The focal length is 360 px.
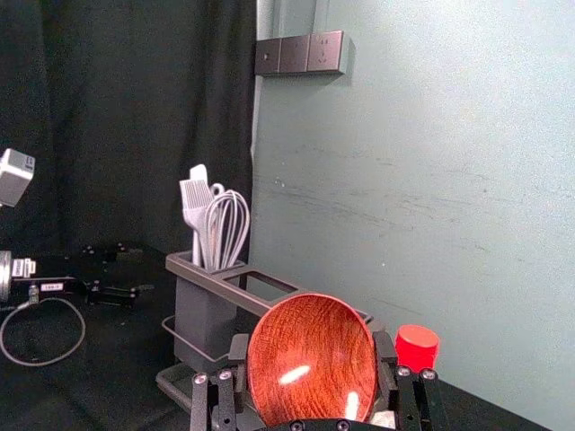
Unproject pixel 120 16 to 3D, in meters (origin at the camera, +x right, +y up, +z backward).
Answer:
(-0.366, 0.441, -0.773)

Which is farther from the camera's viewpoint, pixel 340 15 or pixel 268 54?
pixel 268 54

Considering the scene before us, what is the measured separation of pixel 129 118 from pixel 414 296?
2.594ft

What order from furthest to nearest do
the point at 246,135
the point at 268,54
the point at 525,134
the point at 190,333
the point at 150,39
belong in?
the point at 246,135 > the point at 268,54 > the point at 150,39 > the point at 525,134 > the point at 190,333

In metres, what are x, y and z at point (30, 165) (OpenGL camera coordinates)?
(-0.248, 0.049, -0.339)

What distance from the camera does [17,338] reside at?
464 mm

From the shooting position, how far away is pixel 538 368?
67.8 cm

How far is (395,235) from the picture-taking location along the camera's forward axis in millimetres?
819

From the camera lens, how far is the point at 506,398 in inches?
28.19

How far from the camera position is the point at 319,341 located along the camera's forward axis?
0.164 meters

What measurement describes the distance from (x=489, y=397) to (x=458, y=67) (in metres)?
0.681

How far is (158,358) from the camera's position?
1.489ft

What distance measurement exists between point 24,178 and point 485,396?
2.898 ft

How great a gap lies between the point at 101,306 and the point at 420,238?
644mm

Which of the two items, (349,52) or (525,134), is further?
(349,52)

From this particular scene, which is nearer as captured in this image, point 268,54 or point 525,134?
point 525,134

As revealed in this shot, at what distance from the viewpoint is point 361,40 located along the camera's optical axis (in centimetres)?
80.7

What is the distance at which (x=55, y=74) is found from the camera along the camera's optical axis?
28.50 inches

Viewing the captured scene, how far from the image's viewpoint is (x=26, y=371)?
1.335ft

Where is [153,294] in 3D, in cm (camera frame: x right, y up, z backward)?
(-24.0, -14.0, -63.4)

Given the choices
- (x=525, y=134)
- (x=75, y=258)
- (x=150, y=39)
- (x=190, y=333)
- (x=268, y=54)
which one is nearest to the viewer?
(x=190, y=333)

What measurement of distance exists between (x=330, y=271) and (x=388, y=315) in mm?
182

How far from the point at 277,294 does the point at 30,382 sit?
71.3 cm
